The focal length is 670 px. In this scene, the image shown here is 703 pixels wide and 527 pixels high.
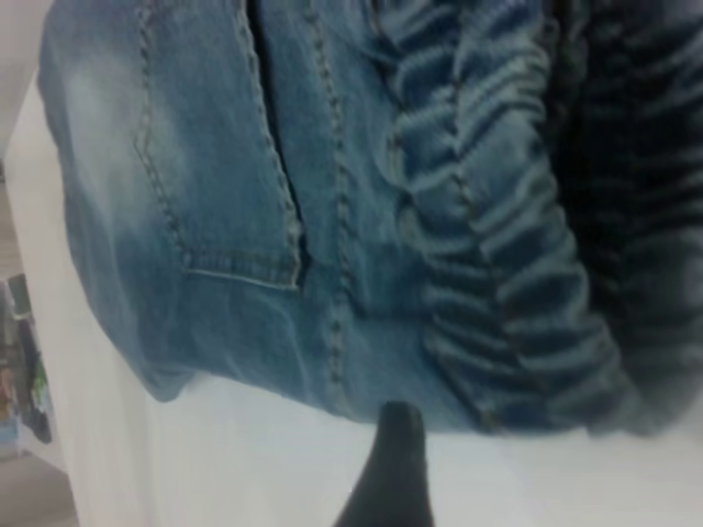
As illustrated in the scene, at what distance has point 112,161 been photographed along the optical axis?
369 millimetres

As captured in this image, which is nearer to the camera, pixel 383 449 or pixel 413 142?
pixel 383 449

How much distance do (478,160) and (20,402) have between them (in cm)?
250.5

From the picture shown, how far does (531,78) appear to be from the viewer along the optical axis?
10.5 cm

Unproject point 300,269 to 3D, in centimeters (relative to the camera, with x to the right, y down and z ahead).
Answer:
(-1.6, 0.0, 22.9)

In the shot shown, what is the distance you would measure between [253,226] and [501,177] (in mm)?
162

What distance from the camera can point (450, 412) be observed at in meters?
0.146

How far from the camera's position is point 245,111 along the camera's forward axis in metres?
0.244

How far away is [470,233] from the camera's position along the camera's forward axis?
11.9cm

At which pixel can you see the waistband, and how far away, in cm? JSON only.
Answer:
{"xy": [494, 220], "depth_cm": 11.3}

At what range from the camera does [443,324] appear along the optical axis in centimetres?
13.4

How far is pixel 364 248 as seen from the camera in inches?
6.89

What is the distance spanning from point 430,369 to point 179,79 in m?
0.198

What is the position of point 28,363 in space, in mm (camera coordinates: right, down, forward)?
(-961, 284, 2041)

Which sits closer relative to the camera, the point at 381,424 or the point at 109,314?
the point at 381,424

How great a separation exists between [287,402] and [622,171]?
19.7 cm

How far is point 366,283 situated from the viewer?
174mm

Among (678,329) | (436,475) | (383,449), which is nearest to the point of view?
(383,449)
